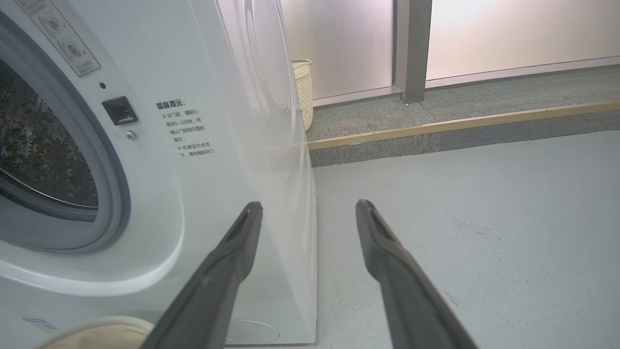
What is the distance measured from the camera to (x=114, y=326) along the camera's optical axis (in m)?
0.34

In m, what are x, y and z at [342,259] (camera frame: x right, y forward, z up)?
(0.090, 0.607, -0.219)

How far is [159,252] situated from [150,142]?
0.17 meters

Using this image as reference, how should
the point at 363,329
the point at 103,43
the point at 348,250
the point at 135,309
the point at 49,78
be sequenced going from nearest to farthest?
the point at 103,43 → the point at 49,78 → the point at 135,309 → the point at 363,329 → the point at 348,250

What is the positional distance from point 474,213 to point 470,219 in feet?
0.11

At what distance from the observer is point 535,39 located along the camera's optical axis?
962 mm

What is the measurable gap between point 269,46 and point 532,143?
1.02 m

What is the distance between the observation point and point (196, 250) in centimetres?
27.6

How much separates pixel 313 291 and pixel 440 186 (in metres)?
0.54

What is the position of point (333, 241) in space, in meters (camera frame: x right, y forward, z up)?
(0.073, 0.658, -0.187)

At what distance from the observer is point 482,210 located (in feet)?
2.14

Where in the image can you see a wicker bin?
[302,87]

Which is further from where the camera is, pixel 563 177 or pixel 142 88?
pixel 563 177

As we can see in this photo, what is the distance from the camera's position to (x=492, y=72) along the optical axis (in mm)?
1038

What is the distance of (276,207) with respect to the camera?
0.29 m

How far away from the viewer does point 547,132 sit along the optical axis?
0.83 meters

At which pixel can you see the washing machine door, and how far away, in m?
[111,187], 0.249 m

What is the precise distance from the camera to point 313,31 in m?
1.02

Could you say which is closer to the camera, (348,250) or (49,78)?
(49,78)
